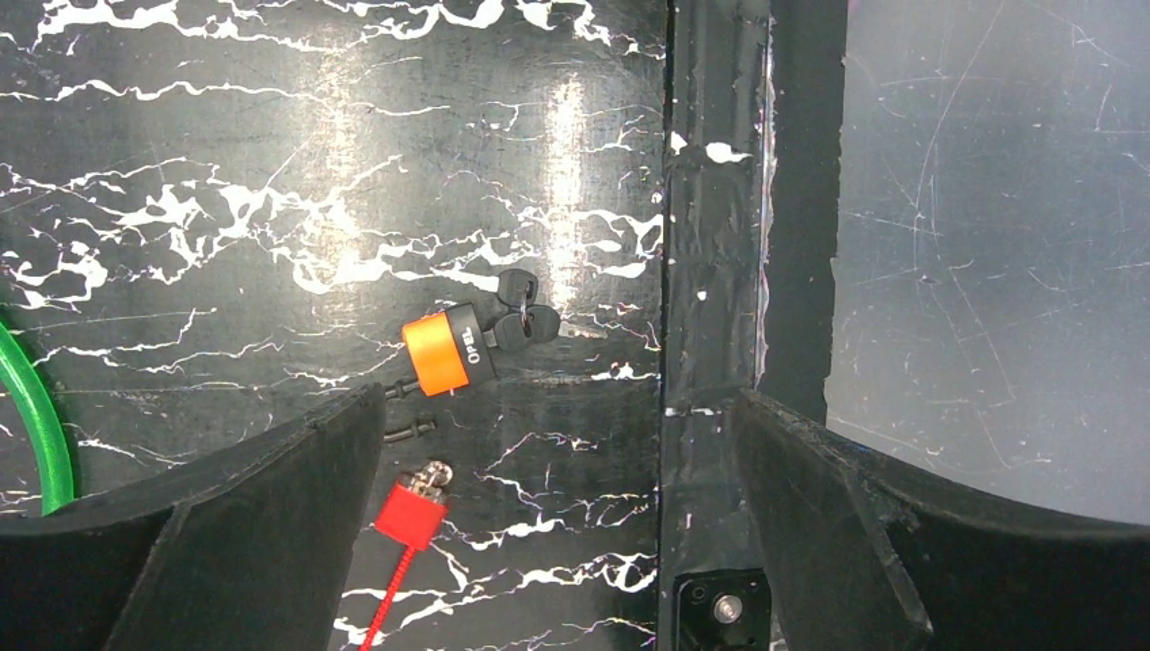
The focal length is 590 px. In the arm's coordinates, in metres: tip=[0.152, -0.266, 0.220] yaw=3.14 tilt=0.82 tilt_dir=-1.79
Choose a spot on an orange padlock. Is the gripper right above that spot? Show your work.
Orange padlock: at (445, 353)
Where the gripper would land: (485, 335)
Gap right in the image: about -0.022 m
Gap up in the image: about -0.010 m
Image right, in the arm's axes = (cos(yaw), sin(yaw)) = (cos(3.14), sin(3.14)) = (-1.000, 0.002)
Image up, in the arm's axes = (-sin(yaw), cos(yaw)) = (-0.002, -1.000)
Move = gap right * image right + gap up * image up = -0.022 * (-1.000, 0.002) + (-0.010) * (-0.002, -1.000) = (0.022, 0.010) m
Goal = tip + move = (0.152, -0.266) + (0.022, 0.010) = (0.174, -0.256) m
Distance to move = sqrt(0.022^2 + 0.010^2) = 0.024 m
Lined up (within 0.02 m)? 0.024 >= 0.02, so no
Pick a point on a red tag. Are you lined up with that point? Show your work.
Red tag: at (407, 513)
Where the gripper would land: (485, 335)
Gap right in the image: about -0.044 m
Gap up in the image: about -0.100 m
Image right, in the arm's axes = (cos(yaw), sin(yaw)) = (cos(3.14), sin(3.14)) = (-1.000, 0.002)
Image up, in the arm's axes = (-sin(yaw), cos(yaw)) = (-0.002, -1.000)
Move = gap right * image right + gap up * image up = -0.044 * (-1.000, 0.002) + (-0.100) * (-0.002, -1.000) = (0.044, 0.100) m
Goal = tip + move = (0.152, -0.266) + (0.044, 0.100) = (0.196, -0.166) m
Distance to move = sqrt(0.044^2 + 0.100^2) = 0.109 m
Lined up (within 0.02 m)? 0.109 >= 0.02, so no
